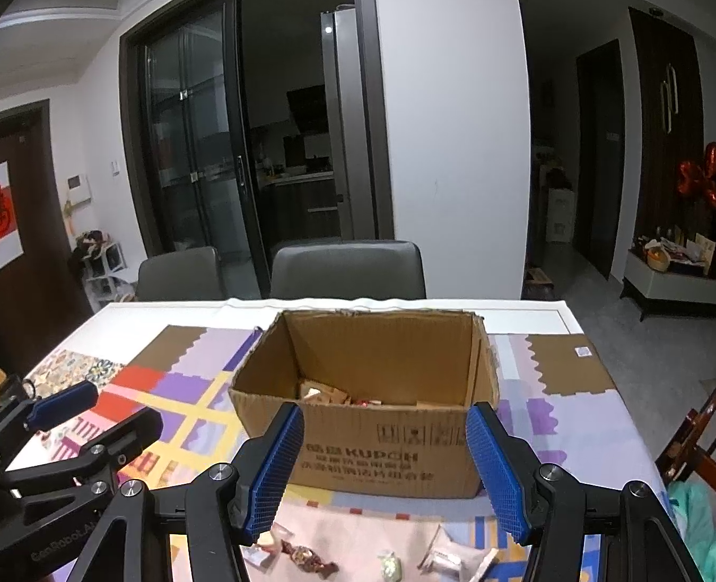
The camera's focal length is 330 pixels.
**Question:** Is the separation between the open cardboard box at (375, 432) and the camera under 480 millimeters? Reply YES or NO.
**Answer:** YES

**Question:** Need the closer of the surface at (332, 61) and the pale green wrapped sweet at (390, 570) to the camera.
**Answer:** Looks like the pale green wrapped sweet at (390, 570).

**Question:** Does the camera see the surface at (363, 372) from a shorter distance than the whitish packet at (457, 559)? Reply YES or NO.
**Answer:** NO

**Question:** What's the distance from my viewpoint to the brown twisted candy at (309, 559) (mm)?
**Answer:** The depth is 229 millimeters.

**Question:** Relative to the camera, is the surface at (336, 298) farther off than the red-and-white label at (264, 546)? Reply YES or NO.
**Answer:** YES

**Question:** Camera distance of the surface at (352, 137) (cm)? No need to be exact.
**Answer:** Maybe 143 centimeters.

